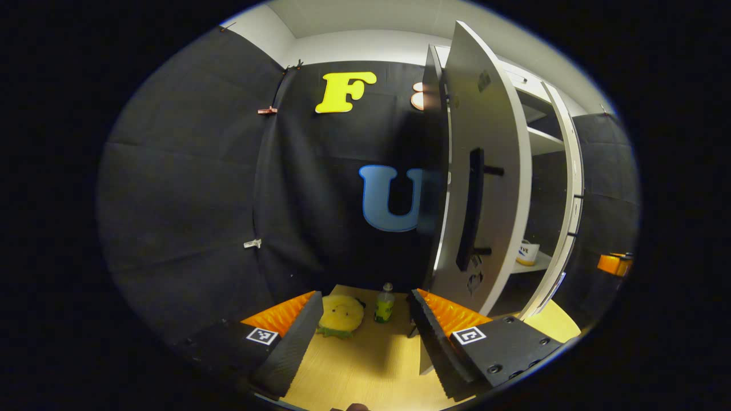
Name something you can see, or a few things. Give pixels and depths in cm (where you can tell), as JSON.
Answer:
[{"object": "black bar handle", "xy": [474, 189]}, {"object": "yellow plush toy", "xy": [341, 315], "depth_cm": 46.2}, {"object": "wooden worktop", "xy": [372, 365]}]

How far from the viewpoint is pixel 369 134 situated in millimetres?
717

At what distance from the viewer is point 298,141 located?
0.74 meters

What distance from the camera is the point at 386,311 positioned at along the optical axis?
0.51 meters

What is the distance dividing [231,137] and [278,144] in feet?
0.80

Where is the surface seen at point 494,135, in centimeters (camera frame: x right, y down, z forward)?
(16.1, -10.0, 16.5)

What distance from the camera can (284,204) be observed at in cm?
76.8

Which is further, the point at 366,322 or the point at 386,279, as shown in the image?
the point at 386,279

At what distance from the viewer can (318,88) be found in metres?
0.71

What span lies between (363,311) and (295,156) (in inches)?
29.86

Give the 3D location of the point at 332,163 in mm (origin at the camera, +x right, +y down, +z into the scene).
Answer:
(-133, -210, 742)

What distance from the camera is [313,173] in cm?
75.2

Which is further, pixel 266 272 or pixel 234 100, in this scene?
pixel 266 272

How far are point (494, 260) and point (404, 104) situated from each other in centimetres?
80.2

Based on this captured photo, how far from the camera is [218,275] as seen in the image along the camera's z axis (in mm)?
489

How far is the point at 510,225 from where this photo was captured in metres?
0.14

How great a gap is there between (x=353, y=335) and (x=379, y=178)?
66.5cm

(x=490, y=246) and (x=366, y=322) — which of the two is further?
(x=366, y=322)
